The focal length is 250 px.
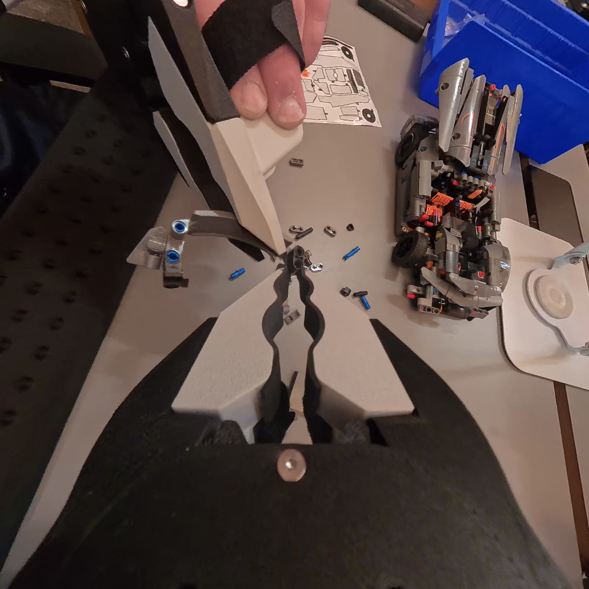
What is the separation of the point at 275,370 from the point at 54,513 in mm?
224

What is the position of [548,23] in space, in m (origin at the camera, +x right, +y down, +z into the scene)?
(0.432, -0.461, 0.421)

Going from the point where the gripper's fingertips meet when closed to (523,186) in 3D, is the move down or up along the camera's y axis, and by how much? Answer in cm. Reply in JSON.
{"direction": "up", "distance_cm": 17.0}

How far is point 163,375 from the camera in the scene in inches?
2.84

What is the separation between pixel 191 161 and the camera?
0.14 meters

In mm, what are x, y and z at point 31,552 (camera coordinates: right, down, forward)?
(-173, 169, 162)

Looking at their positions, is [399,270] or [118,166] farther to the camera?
[399,270]

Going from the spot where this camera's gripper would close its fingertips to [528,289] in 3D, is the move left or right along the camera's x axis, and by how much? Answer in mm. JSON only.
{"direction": "right", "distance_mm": 316}

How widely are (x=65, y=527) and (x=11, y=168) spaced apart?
0.30 metres

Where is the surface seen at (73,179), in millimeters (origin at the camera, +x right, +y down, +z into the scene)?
(-192, -100, 215)

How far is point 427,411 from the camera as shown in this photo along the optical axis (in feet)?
0.21

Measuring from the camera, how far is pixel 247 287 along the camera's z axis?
0.818 feet

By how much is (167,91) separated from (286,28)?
57 mm

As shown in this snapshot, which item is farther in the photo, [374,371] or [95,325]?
[95,325]

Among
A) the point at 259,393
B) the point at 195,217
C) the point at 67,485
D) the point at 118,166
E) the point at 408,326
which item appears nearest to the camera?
the point at 259,393

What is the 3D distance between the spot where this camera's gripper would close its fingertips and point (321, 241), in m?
0.14

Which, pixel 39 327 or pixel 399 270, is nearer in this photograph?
pixel 39 327

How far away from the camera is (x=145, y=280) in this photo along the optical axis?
22.6 cm

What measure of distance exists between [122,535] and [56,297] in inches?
8.51

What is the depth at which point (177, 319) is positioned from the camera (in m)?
0.22

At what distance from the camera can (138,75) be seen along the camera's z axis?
0.407 ft

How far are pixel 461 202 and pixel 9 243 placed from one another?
44.1cm

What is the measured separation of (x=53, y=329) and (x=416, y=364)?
240mm

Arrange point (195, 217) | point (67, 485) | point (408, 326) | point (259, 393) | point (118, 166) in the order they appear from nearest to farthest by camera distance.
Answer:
point (259, 393) < point (195, 217) < point (67, 485) < point (118, 166) < point (408, 326)

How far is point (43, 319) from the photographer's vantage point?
18.2cm

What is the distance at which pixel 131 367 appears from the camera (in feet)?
0.67

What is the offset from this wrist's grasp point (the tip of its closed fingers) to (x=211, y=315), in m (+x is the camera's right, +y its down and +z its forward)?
(-0.079, 0.034, 0.080)
